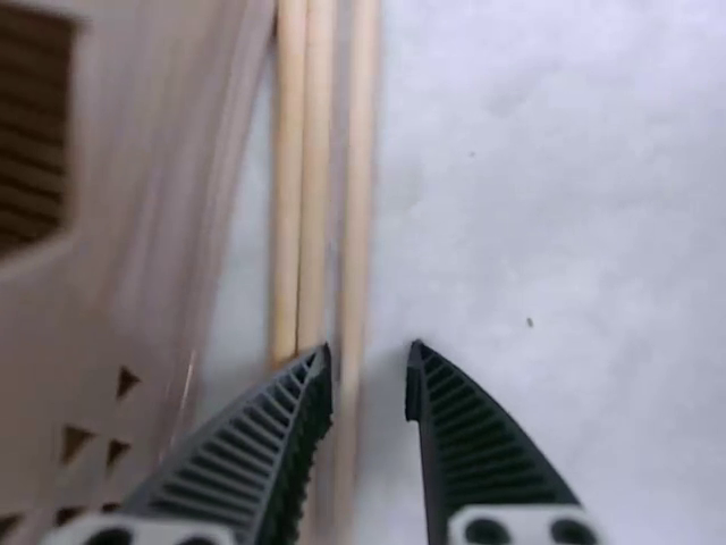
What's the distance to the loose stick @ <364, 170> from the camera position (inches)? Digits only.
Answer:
4.4
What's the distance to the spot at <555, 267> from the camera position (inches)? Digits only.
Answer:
4.6
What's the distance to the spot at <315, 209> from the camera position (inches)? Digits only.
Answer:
4.7
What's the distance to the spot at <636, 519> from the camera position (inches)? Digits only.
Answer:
5.5
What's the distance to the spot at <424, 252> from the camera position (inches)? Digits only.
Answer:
4.6
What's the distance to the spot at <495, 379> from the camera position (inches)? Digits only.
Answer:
5.0
